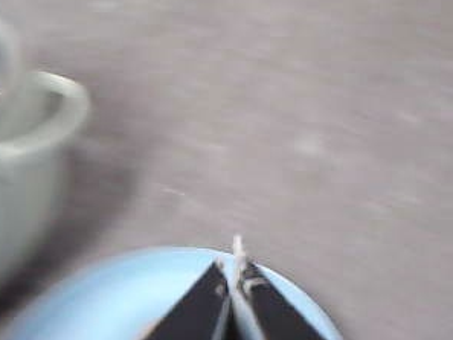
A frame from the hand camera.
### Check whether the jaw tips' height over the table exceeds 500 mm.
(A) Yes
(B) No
B

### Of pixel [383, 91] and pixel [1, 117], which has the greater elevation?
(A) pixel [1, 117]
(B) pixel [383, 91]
A

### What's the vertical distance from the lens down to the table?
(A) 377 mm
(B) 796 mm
A

